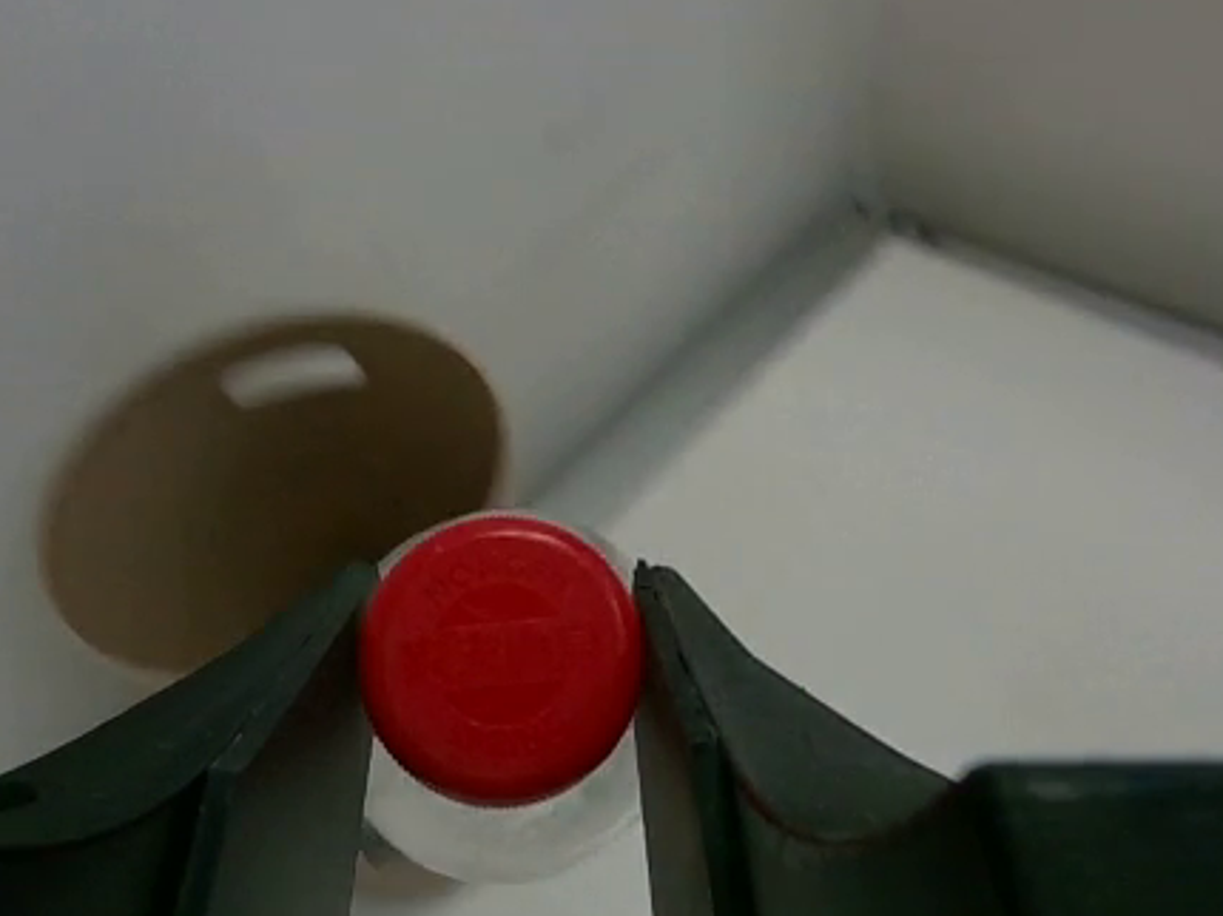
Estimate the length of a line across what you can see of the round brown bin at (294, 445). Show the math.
Actual size ≈ 18.7 cm
Edges: (49, 588), (465, 359)
Size in pixels = √((465 − 49)² + (588 − 359)²) = 475 px
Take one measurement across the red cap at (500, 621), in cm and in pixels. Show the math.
Actual size ≈ 3.1 cm
Edges: (500, 516), (500, 803)
Size in pixels = 803 − 516 = 287 px
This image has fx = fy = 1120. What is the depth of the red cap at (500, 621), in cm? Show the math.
Distance from the camera = focal length × actual size ÷ size in pixels = 1120 × 3.1 ÷ 287 = 12.1 cm
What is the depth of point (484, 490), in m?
0.463
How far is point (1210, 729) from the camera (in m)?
0.569
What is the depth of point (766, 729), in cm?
8.8
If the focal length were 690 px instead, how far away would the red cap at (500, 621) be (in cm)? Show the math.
Distance from the camera = focal length × actual size ÷ size in pixels = 690 × 3.1 ÷ 287 = 7.5 cm
